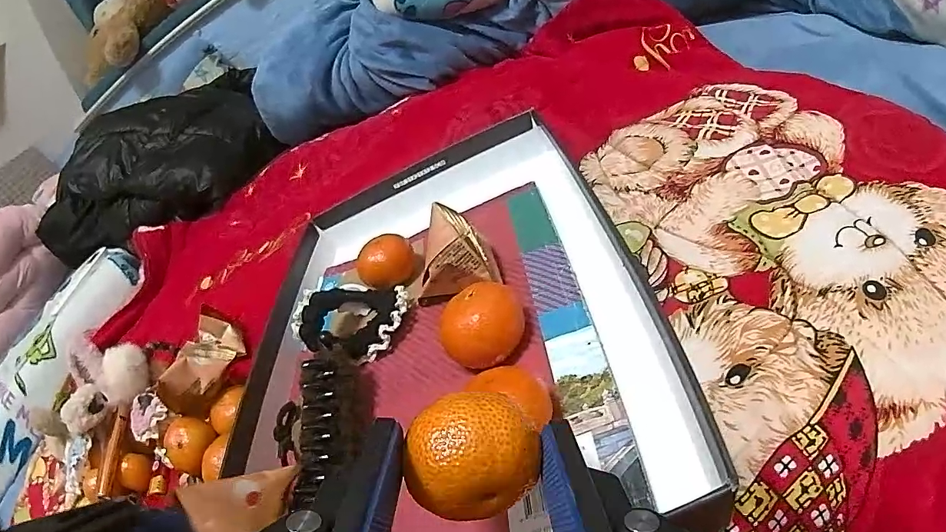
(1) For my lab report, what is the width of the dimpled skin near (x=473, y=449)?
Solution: 0.033 metres
